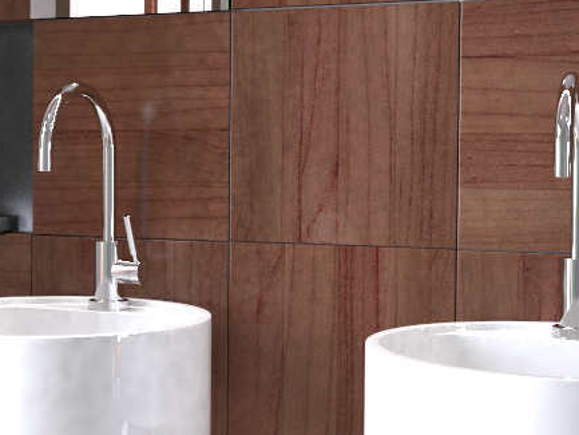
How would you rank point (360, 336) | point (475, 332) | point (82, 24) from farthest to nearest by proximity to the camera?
point (82, 24) → point (360, 336) → point (475, 332)

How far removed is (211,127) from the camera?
1.64 meters

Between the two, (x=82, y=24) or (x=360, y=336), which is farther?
(x=82, y=24)

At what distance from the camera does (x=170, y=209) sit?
1.67 m

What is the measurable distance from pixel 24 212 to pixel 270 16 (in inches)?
21.7

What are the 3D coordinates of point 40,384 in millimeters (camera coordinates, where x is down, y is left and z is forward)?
(184, 275, 1300)

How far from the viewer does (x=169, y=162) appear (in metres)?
1.67

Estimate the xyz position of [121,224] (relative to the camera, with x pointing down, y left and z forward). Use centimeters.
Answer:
(1, 24, 169)

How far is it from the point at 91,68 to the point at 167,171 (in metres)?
0.19

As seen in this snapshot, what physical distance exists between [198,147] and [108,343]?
0.41 m

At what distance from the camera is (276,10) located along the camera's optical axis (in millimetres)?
1604

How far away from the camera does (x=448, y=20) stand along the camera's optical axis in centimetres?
153

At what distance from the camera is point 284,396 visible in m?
1.62

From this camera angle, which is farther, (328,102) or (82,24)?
(82,24)

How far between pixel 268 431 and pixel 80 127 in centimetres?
51

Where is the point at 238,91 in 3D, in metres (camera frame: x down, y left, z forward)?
(-0.17, 0.07, 1.63)

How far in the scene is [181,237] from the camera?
65.5 inches

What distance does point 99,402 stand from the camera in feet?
4.33

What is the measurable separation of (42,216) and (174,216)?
215 millimetres

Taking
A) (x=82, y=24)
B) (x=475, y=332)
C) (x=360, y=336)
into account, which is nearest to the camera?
(x=475, y=332)

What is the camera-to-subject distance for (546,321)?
1.49 metres

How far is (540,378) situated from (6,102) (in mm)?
1095
